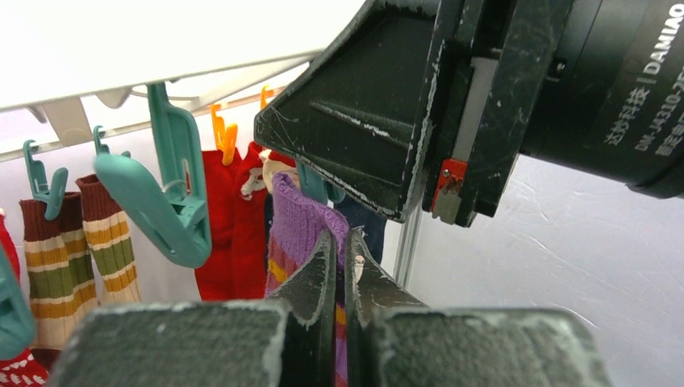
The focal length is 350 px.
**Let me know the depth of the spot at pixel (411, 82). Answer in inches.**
4.0 in

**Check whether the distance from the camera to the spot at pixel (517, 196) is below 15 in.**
no

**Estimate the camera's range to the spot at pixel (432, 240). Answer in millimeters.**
752 mm

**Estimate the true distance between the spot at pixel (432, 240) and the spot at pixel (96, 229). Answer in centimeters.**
59.6 cm

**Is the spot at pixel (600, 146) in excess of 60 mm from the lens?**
yes

